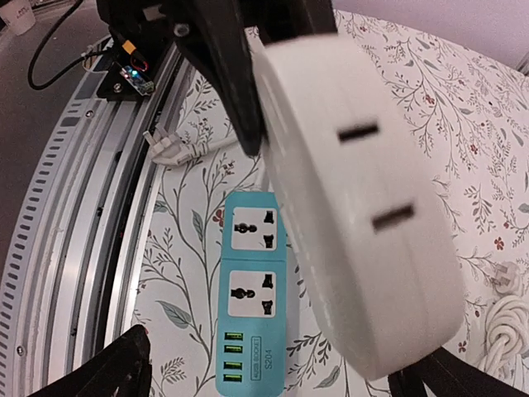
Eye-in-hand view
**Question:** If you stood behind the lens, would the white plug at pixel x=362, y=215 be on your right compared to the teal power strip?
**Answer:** Yes

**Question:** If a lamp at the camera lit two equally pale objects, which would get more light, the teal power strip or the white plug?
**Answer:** The white plug

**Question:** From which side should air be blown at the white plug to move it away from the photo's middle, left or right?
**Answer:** Left

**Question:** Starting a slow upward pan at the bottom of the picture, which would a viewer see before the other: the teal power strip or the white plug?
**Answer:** The teal power strip

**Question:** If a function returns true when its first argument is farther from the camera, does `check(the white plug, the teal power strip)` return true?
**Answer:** No

